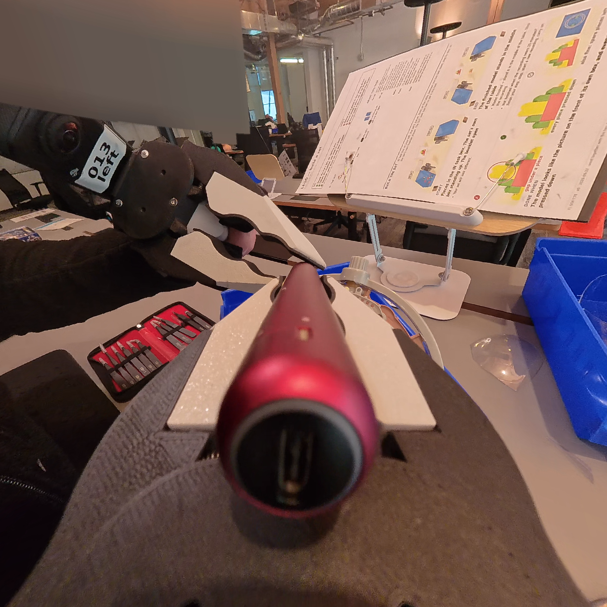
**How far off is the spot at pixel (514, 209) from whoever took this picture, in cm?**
Estimated at 31.6 cm.

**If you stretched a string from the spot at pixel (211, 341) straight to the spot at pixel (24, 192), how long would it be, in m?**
I'd say 6.509 m.

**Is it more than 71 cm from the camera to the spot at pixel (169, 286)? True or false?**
False

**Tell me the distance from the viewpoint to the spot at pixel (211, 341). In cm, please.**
Approximately 8.7 cm.

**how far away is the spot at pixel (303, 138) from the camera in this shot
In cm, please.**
About 401.4 cm from the camera.

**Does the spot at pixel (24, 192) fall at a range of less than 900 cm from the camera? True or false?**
True

